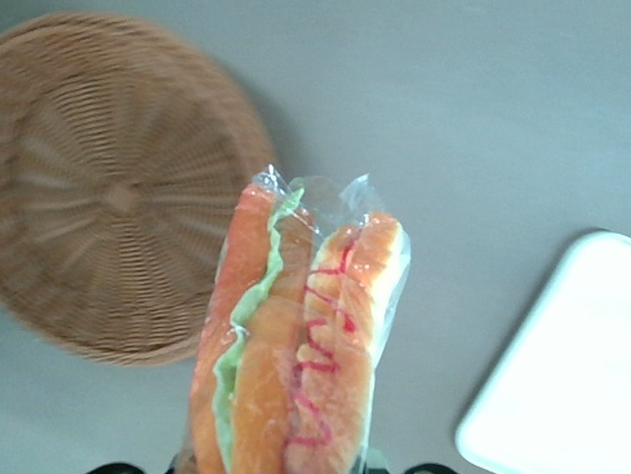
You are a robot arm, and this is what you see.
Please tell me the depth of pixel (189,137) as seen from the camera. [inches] 17.3
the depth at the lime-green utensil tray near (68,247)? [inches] Not in frame.
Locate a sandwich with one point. (300,358)
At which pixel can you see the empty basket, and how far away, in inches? (92,185), 18.2 inches
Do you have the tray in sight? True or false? True.
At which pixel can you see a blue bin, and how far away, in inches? Not in this picture.
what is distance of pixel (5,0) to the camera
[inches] 17.2
